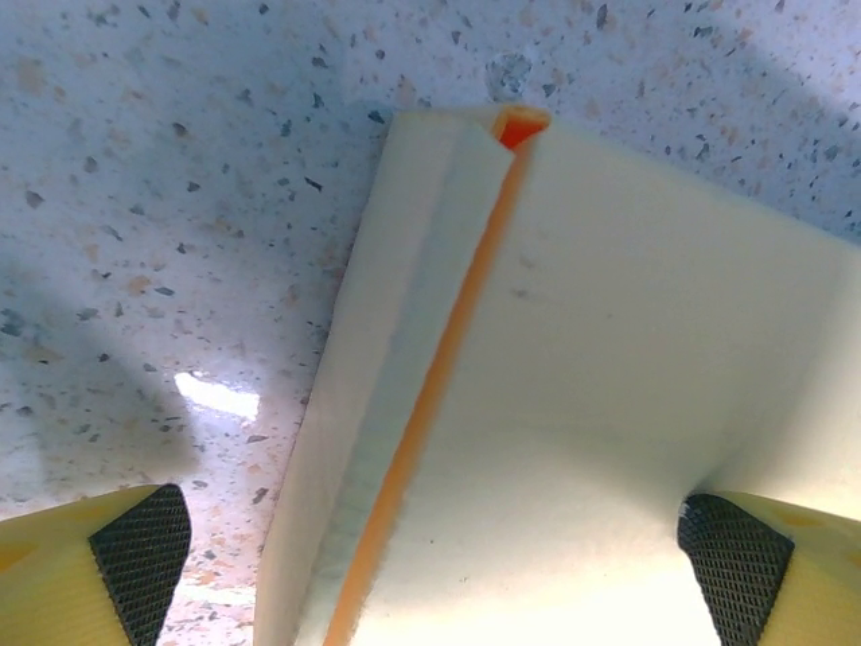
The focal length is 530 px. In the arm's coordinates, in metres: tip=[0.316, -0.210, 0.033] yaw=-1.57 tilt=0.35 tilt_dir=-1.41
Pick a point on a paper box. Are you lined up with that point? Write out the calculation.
Paper box: at (538, 458)
Where the gripper would land: (437, 514)
Error right in the image ≈ 0.010 m
Error up in the image ≈ 0.021 m
Image right, in the arm's axes = (cos(yaw), sin(yaw)) = (cos(-1.57), sin(-1.57)) = (0.001, -1.000)
Image up, in the arm's axes = (-sin(yaw), cos(yaw)) = (1.000, 0.001)
Move = error right × image right + error up × image up = 0.010 × (0.001, -1.000) + 0.021 × (1.000, 0.001) = (0.021, -0.010) m
New position = tip + move = (0.316, -0.210) + (0.021, -0.010) = (0.337, -0.220) m
Length of the move = √(0.021² + (-0.010)²) = 0.023 m
Lined up (within 0.02 m)? 0.023 ≥ 0.02, so no
